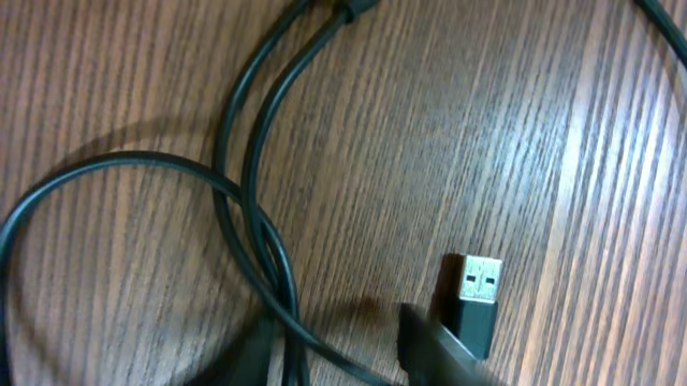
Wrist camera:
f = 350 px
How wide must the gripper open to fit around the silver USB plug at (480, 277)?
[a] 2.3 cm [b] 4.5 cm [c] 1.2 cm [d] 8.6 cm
[c]

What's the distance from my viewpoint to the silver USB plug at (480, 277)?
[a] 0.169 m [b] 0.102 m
[b]

